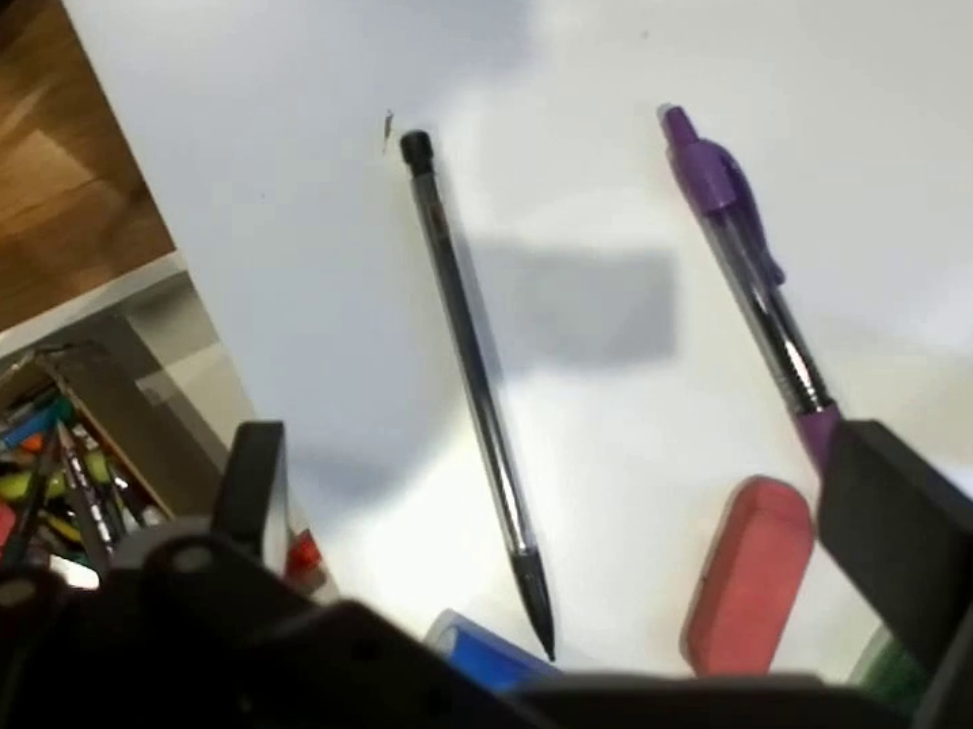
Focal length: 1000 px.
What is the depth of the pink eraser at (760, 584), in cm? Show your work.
Real size ≈ 2.5 cm
Opposite edges: (706, 565), (794, 597)
Apparent size = √((794 - 706)² + (597 - 565)²) = 94 px
Distance = focal length × real size / apparent size = 1000 × 2.5 / 94 = 26.6 cm
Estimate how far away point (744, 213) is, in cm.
26.4
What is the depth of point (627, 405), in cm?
27.4
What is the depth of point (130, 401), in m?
0.501
